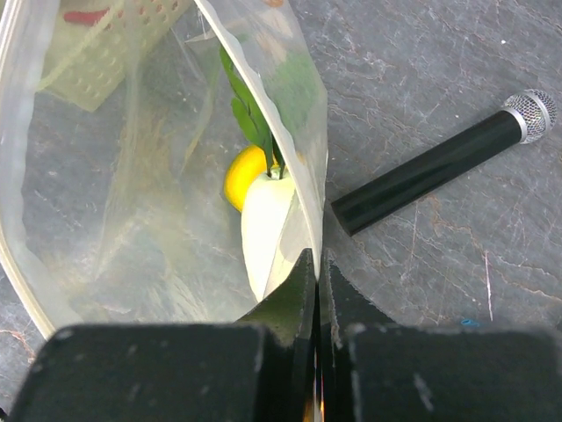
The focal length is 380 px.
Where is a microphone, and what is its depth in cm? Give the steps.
Position in the image: (522, 122)
Edge pixels: (342, 225), (552, 101)
Size in the image = sqrt((552 - 342)**2 + (225 - 101)**2) = 244 px
Real size ~ 22.0 cm
Depth = focal length * real size / size in the image = 380 * 22.0 / 244 = 34.3 cm
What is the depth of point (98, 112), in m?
0.335
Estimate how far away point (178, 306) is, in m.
0.339
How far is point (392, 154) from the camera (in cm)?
37.1
